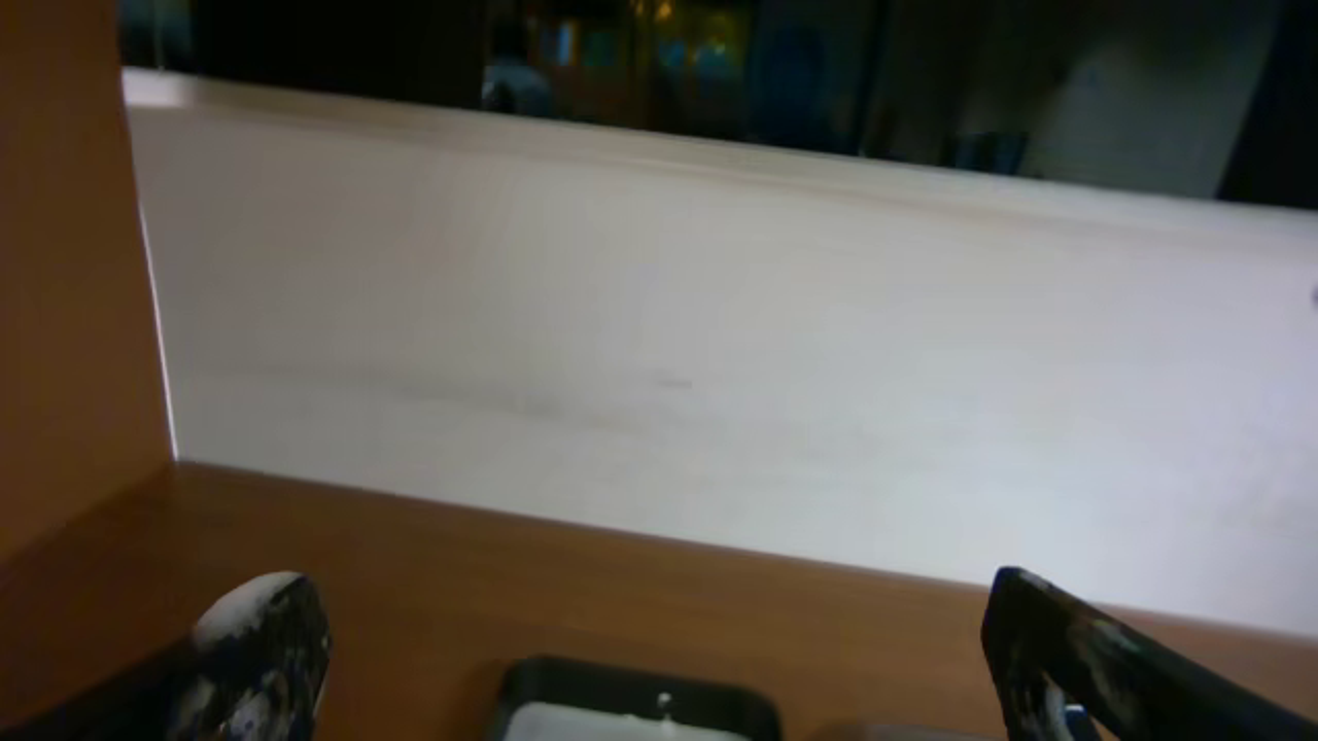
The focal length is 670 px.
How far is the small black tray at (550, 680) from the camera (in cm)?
45.0
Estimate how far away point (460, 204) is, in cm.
59.3
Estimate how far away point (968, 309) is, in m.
0.580
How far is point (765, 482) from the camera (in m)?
0.654
